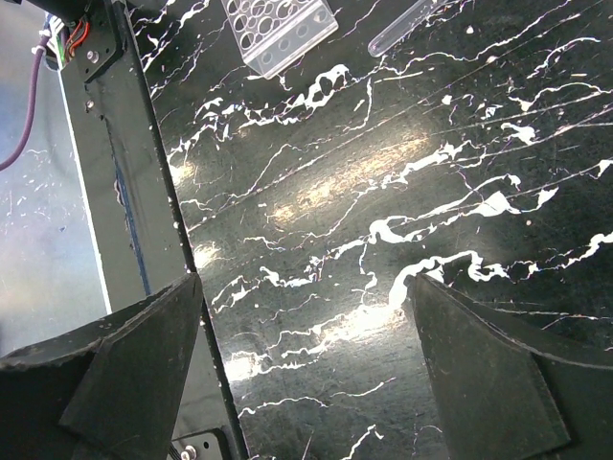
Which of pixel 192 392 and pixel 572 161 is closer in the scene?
pixel 572 161

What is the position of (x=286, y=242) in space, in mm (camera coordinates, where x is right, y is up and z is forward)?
(-19, -7, 311)

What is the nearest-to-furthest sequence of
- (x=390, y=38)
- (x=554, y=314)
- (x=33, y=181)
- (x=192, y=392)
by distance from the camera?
(x=554, y=314)
(x=390, y=38)
(x=192, y=392)
(x=33, y=181)

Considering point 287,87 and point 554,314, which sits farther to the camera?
point 287,87

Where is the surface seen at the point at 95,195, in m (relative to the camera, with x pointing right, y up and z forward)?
(-0.247, 0.045, 0.428)

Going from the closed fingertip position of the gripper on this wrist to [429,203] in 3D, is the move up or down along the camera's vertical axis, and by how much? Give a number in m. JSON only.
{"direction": "up", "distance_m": 0.041}

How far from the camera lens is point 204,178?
0.357m

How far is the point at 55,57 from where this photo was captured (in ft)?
1.597

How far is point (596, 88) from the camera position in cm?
21.9

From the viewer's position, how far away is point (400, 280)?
0.873 feet

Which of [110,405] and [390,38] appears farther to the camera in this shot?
[390,38]

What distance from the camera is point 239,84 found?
0.344 metres

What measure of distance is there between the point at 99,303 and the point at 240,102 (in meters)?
0.272

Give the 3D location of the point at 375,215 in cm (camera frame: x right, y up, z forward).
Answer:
(4.8, 1.4, 27.7)

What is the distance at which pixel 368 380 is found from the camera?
27.3 cm

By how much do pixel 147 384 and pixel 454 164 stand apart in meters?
0.227

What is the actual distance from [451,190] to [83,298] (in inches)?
16.15

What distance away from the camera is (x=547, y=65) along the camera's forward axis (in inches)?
9.12

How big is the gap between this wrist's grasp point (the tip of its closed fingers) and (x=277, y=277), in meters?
0.167

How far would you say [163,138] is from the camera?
38.6 centimetres

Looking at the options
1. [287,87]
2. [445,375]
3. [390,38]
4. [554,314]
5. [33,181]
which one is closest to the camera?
[445,375]

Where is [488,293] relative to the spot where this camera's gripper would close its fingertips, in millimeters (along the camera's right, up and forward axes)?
(116, -19, 90)

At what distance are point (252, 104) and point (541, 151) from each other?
23.1 cm

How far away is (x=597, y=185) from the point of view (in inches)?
8.52

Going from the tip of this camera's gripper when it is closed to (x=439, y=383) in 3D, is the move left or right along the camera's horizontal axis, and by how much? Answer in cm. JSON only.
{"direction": "right", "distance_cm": 4.3}

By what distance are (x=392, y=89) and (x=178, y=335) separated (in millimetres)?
234

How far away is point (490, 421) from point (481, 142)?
0.205m
